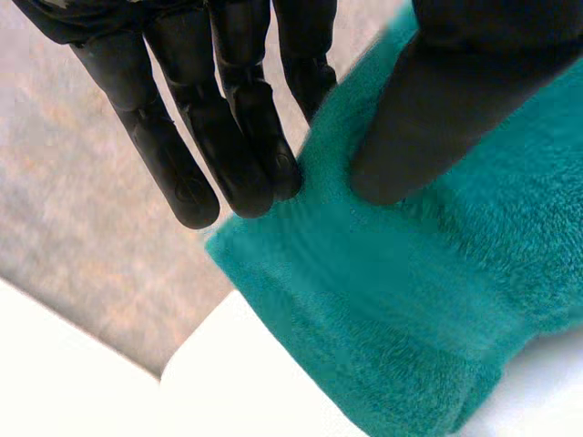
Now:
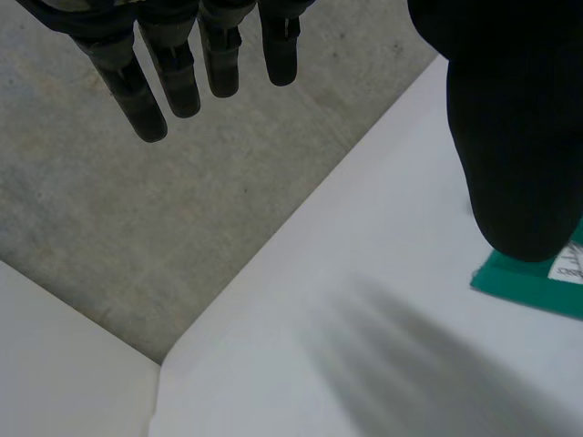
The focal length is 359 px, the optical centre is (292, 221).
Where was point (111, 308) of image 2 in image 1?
[111, 323]
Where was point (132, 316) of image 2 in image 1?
[131, 330]
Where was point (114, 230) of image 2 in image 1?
[116, 248]
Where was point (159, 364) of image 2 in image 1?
[157, 376]
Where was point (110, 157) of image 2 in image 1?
[114, 177]
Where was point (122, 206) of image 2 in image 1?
[124, 224]
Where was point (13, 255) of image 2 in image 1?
[14, 273]
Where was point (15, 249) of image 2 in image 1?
[16, 268]
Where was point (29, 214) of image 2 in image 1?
[31, 233]
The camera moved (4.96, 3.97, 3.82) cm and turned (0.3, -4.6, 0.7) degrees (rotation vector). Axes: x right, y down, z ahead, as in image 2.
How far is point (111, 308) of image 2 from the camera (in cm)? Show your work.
Match in image 1: (111, 323)
Lens distortion: small
Corrected for the turn = (111, 323) rotated by (-0.3, 4.6, -0.7) degrees = (147, 323)
Disparity in x = 147 - 111 = 36 px
Pixels from centre = 147 - 292 = -145 px
Depth = (focal length * move right - pixels from centre * move ahead) / disparity = (359 * 4.96 - (-145) * 3.82) / 36 = (1780.64 - (-553.9)) / 36 = 2334.54 / 36 = 64.8 cm
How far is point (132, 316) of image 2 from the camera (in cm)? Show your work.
Match in image 1: (131, 330)
Lens distortion: small
Corrected for the turn = (131, 330) rotated by (-0.3, 4.6, -0.7) degrees = (166, 330)
Disparity in x = 166 - 132 = 34 px
Pixels from centre = 166 - 292 = -126 px
Depth = (focal length * move right - pixels from centre * move ahead) / disparity = (359 * 4.96 - (-126) * 3.82) / 34 = (1780.64 - (-481.32)) / 34 = 2261.96 / 34 = 66.5 cm
